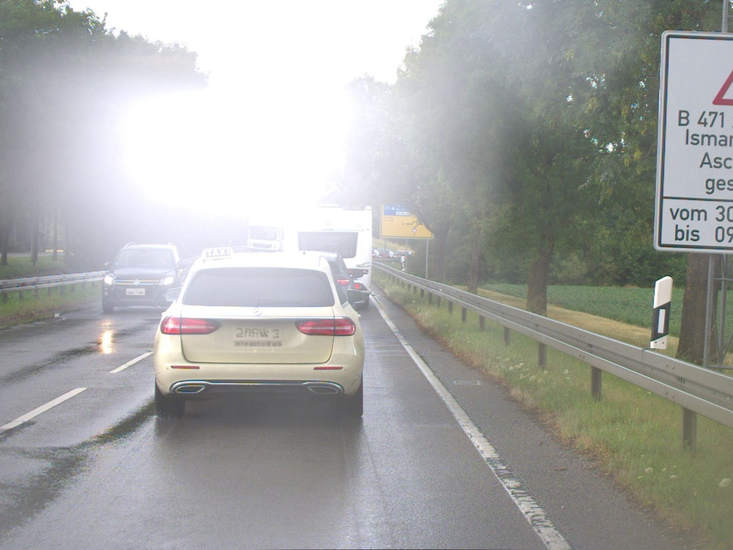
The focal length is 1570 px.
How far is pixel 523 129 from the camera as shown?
4033 cm

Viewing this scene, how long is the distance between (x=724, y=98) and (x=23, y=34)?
4722 centimetres

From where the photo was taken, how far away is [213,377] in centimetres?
1283

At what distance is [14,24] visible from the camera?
60737 millimetres

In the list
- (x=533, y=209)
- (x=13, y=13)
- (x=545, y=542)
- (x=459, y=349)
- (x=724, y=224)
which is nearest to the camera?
(x=545, y=542)

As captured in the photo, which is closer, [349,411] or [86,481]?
[86,481]

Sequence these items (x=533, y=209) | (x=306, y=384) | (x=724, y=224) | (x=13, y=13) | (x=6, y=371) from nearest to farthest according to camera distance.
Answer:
1. (x=306, y=384)
2. (x=724, y=224)
3. (x=6, y=371)
4. (x=533, y=209)
5. (x=13, y=13)

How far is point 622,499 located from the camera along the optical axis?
9.53m

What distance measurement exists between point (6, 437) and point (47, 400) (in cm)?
309

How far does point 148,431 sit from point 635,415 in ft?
13.7

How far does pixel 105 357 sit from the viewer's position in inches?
856

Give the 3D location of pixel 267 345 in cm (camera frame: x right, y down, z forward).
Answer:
(-81, 58, 1291)

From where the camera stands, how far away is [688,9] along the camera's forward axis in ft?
71.9

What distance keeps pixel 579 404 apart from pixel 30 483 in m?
5.92

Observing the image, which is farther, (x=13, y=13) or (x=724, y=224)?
(x=13, y=13)

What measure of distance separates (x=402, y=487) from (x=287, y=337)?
3.18 metres

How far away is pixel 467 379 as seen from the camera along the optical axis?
18.3 metres

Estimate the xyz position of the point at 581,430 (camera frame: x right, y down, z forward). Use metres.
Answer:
(1.71, 1.23, 12.47)

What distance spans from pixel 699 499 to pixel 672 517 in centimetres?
26

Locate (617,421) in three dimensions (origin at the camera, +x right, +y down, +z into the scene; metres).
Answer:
(2.12, 1.23, 13.26)

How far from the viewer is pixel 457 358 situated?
71.4 feet

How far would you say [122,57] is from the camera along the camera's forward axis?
70770 millimetres
